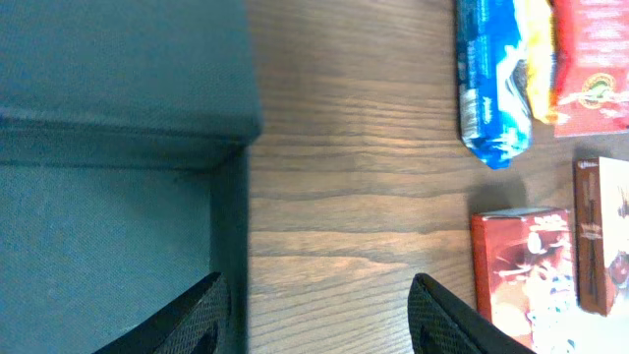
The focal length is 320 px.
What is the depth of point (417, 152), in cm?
23.1
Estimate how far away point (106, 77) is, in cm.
14.8
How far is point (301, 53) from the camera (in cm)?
19.5
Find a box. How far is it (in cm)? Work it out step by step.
Pixel: (523, 236)
Edge pixels: (475, 285), (574, 278)
Size in the image = √((574 - 475)² + (285 - 278)²) = 99 px
True size ≈ 6.8 cm
Distance from the camera = focal length · true size / size in the image = 320 · 6.8 / 99 = 22.0 cm
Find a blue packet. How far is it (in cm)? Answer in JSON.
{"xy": [494, 116], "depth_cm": 21.7}
